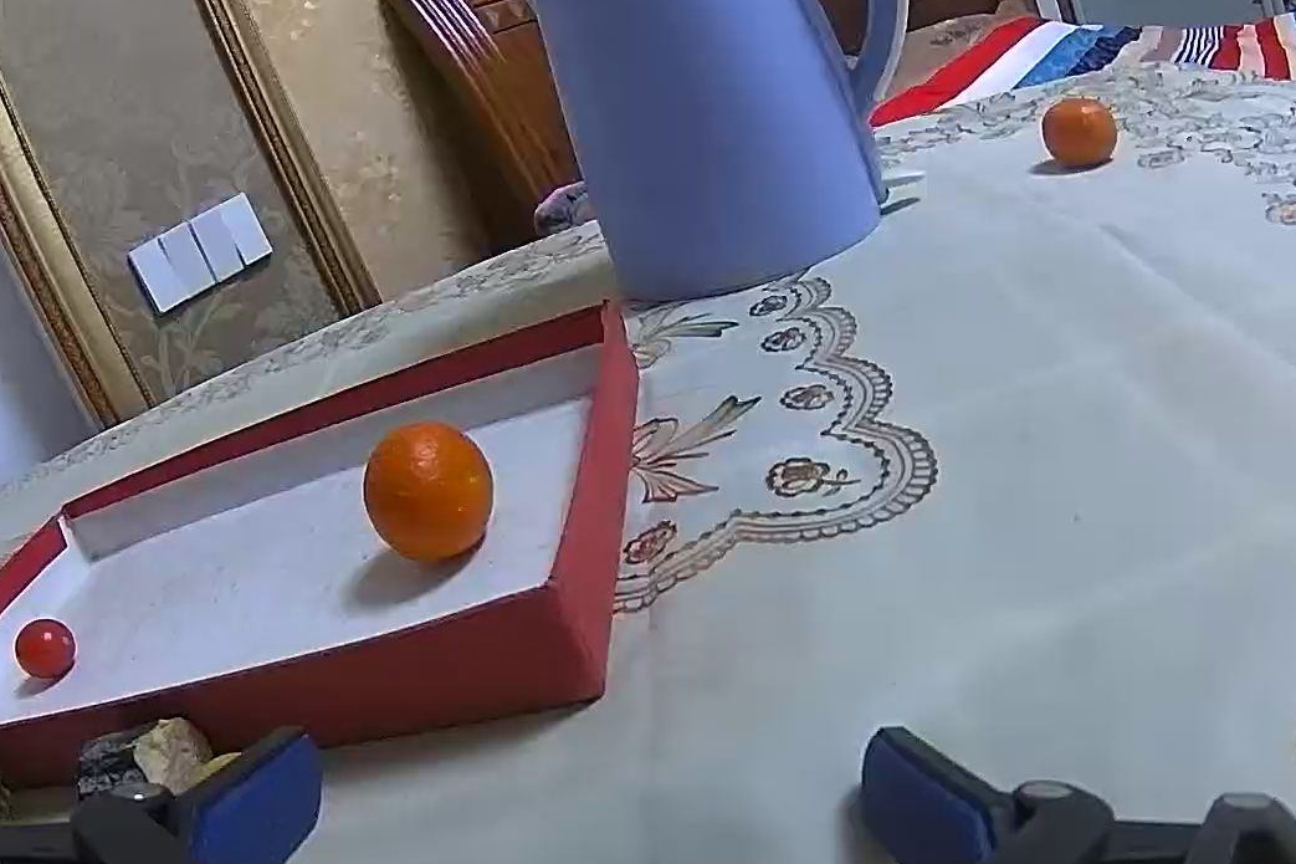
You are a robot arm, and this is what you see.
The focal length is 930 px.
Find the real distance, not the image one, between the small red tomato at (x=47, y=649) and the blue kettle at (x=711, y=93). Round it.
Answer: ~15 inches
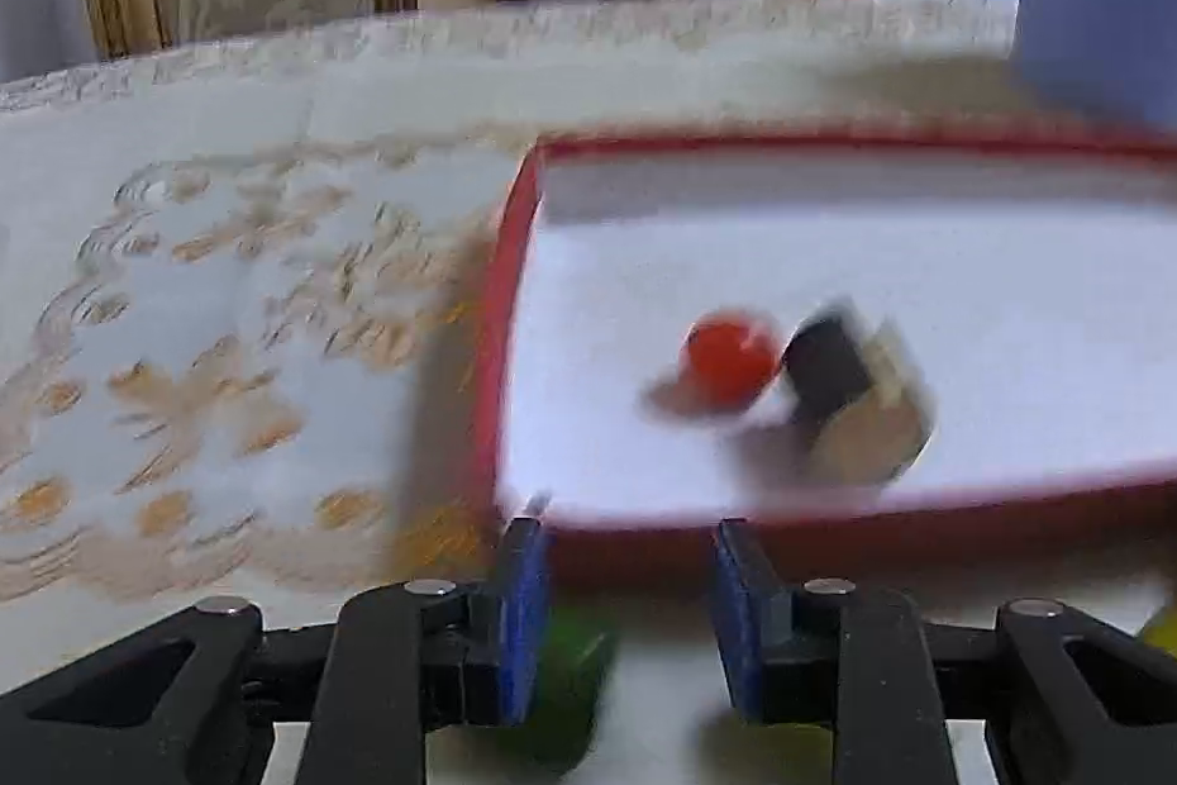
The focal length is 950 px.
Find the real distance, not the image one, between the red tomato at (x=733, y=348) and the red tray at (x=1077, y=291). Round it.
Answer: ~6 inches
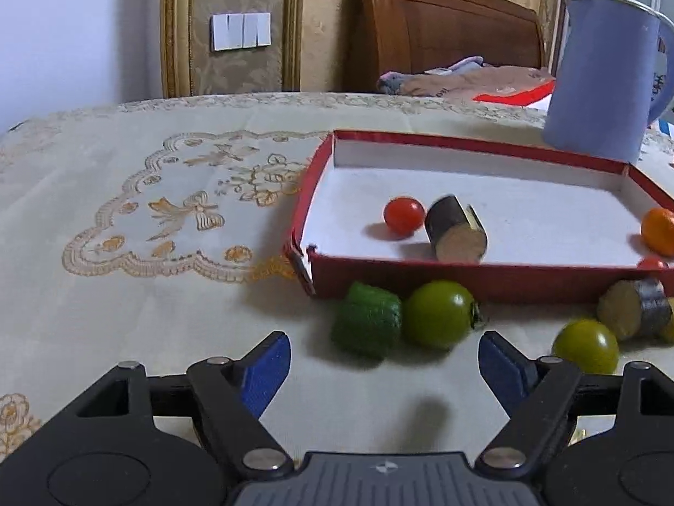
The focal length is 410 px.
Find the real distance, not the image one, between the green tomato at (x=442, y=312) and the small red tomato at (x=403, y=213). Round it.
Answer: ~4 inches
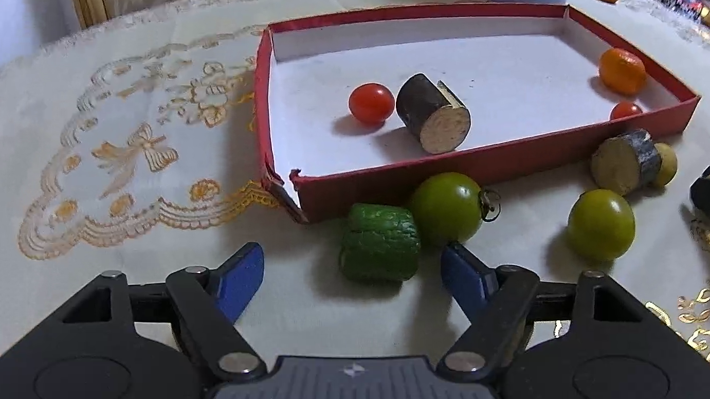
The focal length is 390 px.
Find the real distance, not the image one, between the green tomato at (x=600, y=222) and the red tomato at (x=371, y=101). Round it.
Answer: ~6 inches
